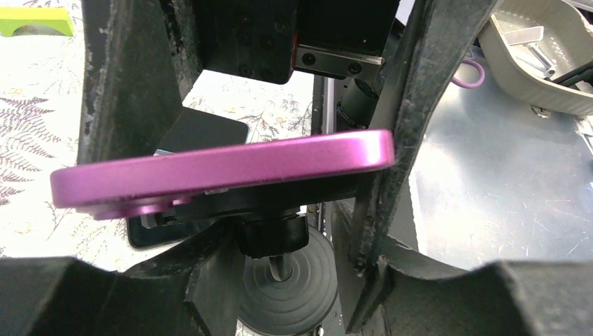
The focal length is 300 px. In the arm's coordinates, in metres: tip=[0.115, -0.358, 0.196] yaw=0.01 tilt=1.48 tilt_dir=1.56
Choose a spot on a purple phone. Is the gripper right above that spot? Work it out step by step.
Purple phone: pixel (130, 187)
Where the gripper would land: (255, 291)
Error right in the image ~ -0.046 m
Error up in the image ~ -0.042 m, ignoring height (the point only appears above the landing spot because of the viewpoint)
Image right, in the arm's axes = (cos(yaw), sin(yaw)) = (cos(0.01), sin(0.01)) = (1.000, 0.010)
Image up, in the arm's axes = (-sin(yaw), cos(yaw)) = (-0.010, 1.000)
Move = error right * image right + error up * image up = -0.046 * (1.000, 0.010) + (-0.042) * (-0.010, 1.000) = (-0.046, -0.042) m
Target = tip + move = (0.115, -0.358) + (-0.046, -0.042) = (0.069, -0.400) m
Length of the move = sqrt((-0.046)**2 + (-0.042)**2) = 0.062 m
Lined up (within 0.02 m)? 0.062 >= 0.02, so no
